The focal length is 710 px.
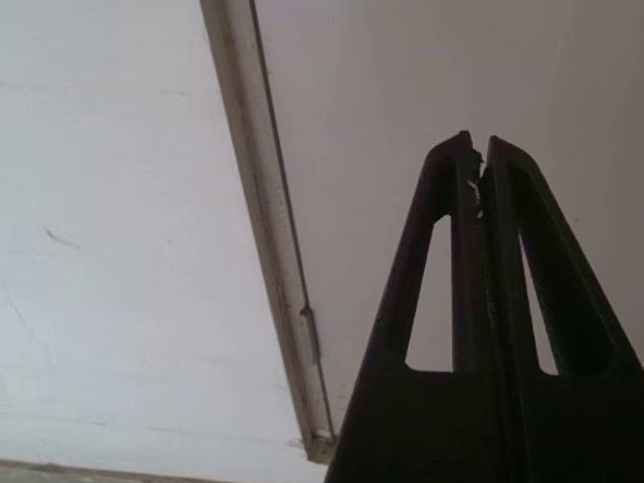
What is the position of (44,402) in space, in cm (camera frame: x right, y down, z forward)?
(-39.7, 23.2, 111.6)

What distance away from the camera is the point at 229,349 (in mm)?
923

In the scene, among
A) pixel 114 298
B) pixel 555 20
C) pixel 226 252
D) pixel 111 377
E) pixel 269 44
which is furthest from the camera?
pixel 111 377

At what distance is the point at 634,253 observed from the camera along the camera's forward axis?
70.8 cm

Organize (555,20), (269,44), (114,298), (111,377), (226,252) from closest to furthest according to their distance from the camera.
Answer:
(555,20), (269,44), (226,252), (114,298), (111,377)

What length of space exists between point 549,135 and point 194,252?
401 mm

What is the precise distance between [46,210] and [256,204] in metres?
0.228

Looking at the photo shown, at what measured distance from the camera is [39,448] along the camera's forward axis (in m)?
1.228

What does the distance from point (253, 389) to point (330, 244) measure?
0.283 m

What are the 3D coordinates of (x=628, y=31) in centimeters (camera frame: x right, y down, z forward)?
(24.9, -17.1, 54.1)

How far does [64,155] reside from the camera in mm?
735

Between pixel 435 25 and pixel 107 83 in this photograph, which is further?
pixel 107 83

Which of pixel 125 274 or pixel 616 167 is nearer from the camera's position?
pixel 616 167

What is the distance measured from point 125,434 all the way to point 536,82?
0.838 m

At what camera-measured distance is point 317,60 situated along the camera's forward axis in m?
0.630

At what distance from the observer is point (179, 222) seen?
30.41 inches

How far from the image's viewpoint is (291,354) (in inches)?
36.78

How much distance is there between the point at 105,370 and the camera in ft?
3.337

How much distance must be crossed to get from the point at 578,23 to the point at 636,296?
343mm

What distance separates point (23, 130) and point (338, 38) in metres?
0.327

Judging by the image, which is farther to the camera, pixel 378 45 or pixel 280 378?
pixel 280 378

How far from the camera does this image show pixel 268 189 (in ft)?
2.484

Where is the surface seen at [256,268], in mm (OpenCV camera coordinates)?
(-67, 28, 800)
